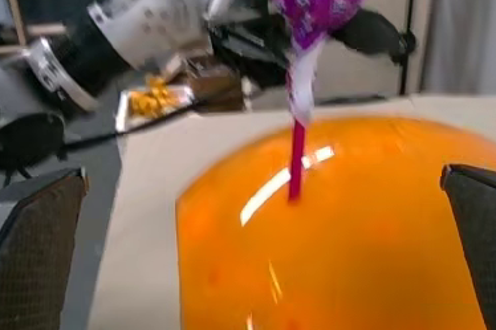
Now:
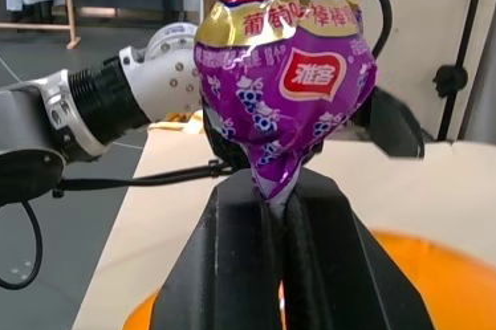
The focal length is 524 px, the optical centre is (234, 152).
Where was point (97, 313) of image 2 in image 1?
[117, 274]
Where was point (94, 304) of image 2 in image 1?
[113, 266]
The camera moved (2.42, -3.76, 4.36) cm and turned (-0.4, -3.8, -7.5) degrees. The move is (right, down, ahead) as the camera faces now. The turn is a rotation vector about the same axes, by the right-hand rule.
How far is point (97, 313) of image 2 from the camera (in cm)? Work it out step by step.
In image 1: (117, 274)
Lens distortion: small
With the camera's turn undone = (117, 274) rotated by (0.4, 3.8, 7.5) degrees = (139, 255)
Shift in y = 255 - 313 = -58 px
Pixels from centre = 255 - 152 = 103 px
Depth = (focal length * move down - pixels from centre * move ahead) / shift = (524 * (-3.76) - 103 * 4.36) / (-58) = (-1970.24 - 449.08) / (-58) = -2419.32 / (-58) = 41.7 cm
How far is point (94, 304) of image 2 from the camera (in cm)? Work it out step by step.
In image 1: (113, 266)
Lens distortion: small
With the camera's turn undone = (113, 266) rotated by (0.4, 3.8, 7.5) degrees = (136, 246)
Shift in y = 246 - 304 = -58 px
Pixels from centre = 246 - 152 = 94 px
Depth = (focal length * move down - pixels from centre * move ahead) / shift = (524 * (-3.76) - 94 * 4.36) / (-58) = (-1970.24 - 409.84) / (-58) = -2380.08 / (-58) = 41.0 cm
